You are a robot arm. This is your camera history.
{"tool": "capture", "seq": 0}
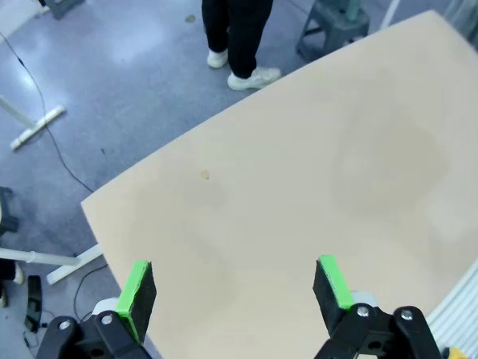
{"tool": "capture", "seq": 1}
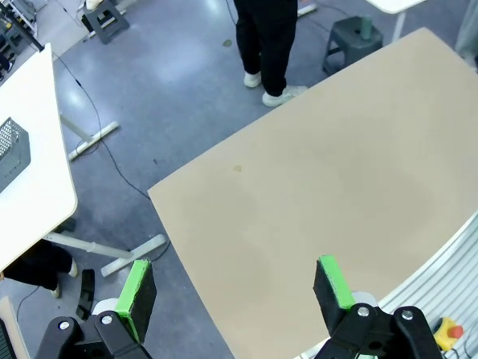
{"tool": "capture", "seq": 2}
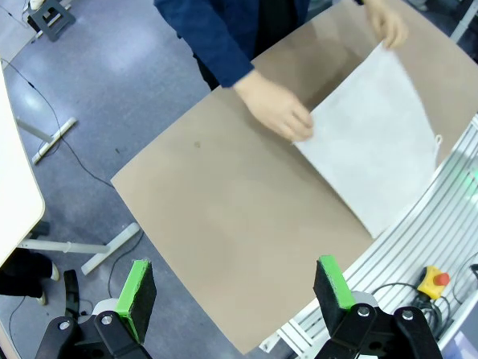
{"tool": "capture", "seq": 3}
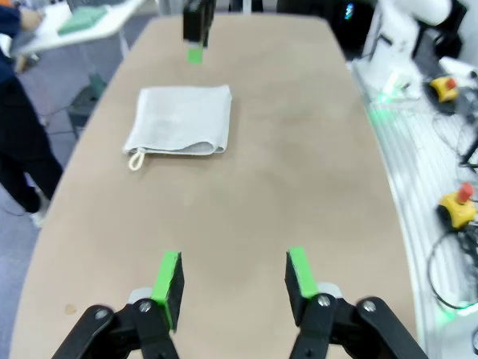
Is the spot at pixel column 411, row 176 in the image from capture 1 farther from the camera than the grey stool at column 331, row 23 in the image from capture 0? no
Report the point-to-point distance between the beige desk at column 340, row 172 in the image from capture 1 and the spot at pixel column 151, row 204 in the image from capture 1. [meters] 1.37
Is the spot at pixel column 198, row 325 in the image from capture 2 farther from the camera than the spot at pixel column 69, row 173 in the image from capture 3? yes
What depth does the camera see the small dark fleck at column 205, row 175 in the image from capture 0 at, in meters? 0.56
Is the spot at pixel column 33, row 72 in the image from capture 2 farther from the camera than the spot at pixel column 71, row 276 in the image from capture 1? yes
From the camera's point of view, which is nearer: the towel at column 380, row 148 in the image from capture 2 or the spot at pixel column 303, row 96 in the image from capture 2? towel at column 380, row 148 in the image from capture 2
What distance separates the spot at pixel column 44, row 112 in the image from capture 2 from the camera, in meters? 2.03
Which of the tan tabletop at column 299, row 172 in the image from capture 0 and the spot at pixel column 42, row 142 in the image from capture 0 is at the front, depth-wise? tan tabletop at column 299, row 172 in the image from capture 0
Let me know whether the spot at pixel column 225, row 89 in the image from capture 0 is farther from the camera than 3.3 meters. no
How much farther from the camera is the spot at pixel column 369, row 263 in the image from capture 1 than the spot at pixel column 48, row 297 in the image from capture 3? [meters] 0.30
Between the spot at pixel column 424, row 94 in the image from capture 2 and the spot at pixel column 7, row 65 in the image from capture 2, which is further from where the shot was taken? spot at pixel column 7, row 65 in the image from capture 2
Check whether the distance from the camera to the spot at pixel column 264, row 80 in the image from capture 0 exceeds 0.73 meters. yes
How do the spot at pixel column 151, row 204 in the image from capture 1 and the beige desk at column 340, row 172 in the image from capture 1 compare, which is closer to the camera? beige desk at column 340, row 172 in the image from capture 1
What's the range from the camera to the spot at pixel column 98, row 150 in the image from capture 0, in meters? 1.58
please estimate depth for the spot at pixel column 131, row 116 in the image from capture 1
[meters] 2.11
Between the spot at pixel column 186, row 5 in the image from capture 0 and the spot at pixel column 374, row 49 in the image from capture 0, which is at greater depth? spot at pixel column 186, row 5 in the image from capture 0
